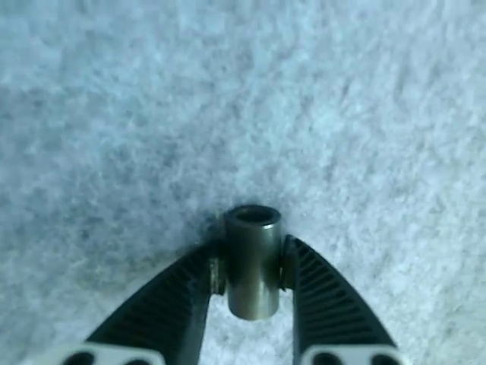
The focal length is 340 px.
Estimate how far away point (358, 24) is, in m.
0.113
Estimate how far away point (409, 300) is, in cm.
16.3
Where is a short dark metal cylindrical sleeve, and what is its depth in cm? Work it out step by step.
Location: (252, 226)
Edges: (251, 205), (256, 319)
Apparent size = sqrt((256 - 251)^2 + (319 - 205)^2) = 114 px
True size: about 3.7 cm
Distance from the camera = focal length * true size / apparent size = 340 * 3.7 / 114 = 11.0 cm
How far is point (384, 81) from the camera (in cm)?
12.3
